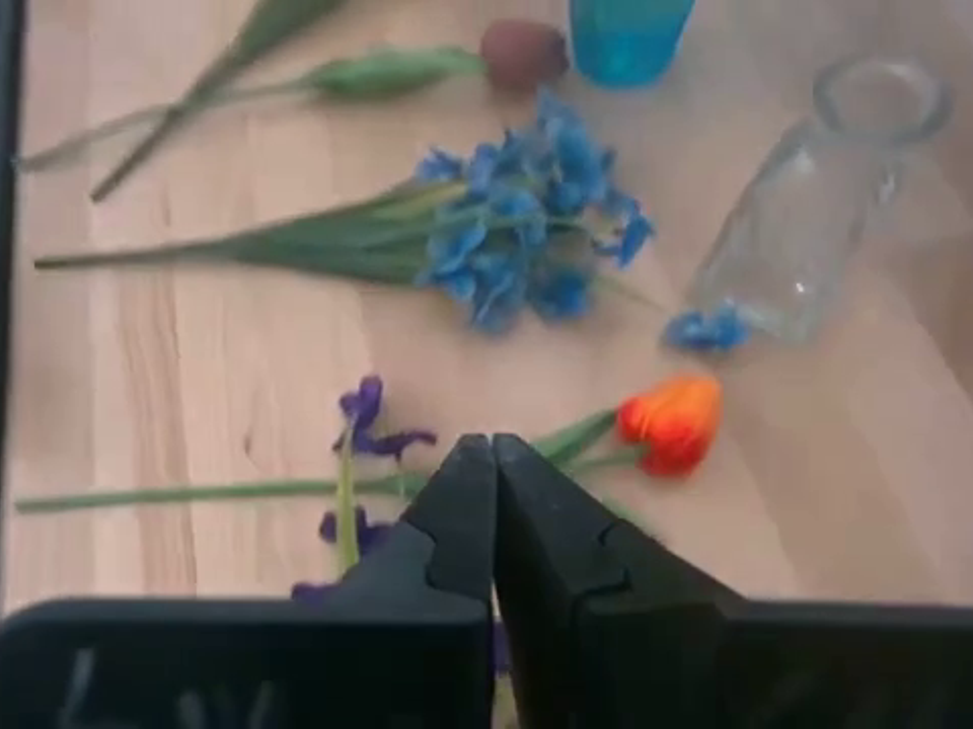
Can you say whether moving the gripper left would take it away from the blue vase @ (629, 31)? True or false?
True
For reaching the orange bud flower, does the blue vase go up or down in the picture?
down
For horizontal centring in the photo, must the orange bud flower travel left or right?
left
